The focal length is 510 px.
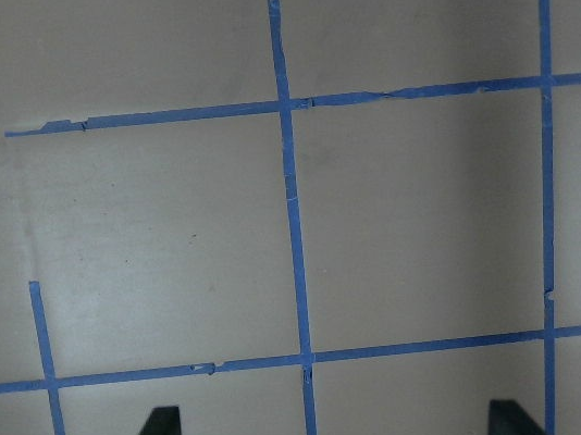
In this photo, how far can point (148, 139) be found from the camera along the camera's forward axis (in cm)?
45.8

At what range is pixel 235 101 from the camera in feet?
1.497

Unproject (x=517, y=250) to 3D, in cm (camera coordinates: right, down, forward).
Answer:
(21.6, 3.2, 47.9)

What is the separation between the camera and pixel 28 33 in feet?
1.460

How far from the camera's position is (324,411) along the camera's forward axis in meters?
0.494

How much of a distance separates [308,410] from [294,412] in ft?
0.046

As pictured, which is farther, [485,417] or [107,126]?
[485,417]

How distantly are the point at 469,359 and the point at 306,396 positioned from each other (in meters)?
0.164

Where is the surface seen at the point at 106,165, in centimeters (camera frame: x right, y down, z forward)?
(-16.7, -4.7, 46.0)

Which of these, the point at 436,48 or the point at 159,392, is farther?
the point at 159,392

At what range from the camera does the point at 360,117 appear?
460 millimetres

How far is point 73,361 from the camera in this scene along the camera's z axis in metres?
0.482

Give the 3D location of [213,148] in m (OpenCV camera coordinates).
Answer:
(-0.069, -0.062, 0.461)

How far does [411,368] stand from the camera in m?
0.491

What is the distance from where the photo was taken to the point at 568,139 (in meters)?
0.467

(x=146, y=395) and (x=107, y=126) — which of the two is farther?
(x=146, y=395)

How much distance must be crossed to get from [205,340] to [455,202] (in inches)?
10.64

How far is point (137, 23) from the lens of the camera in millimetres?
446

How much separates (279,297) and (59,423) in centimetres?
24.9

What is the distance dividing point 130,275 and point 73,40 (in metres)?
0.214

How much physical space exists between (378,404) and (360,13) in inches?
14.46
